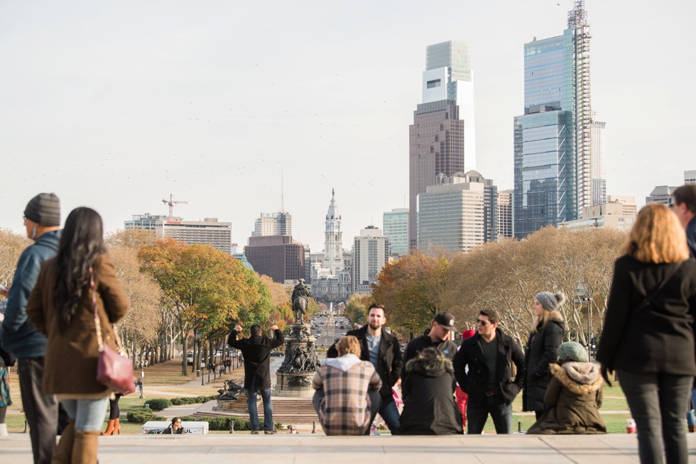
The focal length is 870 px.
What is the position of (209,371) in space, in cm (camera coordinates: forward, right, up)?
(6950, -1099, -1111)

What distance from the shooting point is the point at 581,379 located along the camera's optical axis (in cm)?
1046

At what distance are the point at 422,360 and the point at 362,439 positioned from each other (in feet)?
4.44

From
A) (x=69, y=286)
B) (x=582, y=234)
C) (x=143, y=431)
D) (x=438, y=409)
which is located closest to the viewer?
(x=69, y=286)

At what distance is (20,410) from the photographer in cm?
3778

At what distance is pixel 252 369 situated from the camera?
16.5 metres

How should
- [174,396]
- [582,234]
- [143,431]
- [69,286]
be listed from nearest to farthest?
[69,286], [143,431], [174,396], [582,234]

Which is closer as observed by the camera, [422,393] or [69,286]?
[69,286]

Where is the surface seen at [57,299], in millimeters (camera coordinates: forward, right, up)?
(6344, -2108, -488)

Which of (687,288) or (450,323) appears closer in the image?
(687,288)

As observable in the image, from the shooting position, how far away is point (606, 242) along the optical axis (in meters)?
63.2

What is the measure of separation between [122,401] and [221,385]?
15.1 m

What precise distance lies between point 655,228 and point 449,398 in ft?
15.5

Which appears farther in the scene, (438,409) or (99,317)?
(438,409)

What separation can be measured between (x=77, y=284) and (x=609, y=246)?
60193 mm

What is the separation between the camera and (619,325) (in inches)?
267

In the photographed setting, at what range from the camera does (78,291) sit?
20.8ft

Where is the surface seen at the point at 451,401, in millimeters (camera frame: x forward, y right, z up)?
(10883, 1288, -2120)

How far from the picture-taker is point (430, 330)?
13.6 m

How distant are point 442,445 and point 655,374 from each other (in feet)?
11.4

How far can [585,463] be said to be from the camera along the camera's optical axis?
8531 millimetres

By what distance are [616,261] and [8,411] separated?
35.6 m

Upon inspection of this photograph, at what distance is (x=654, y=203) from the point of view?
279 inches
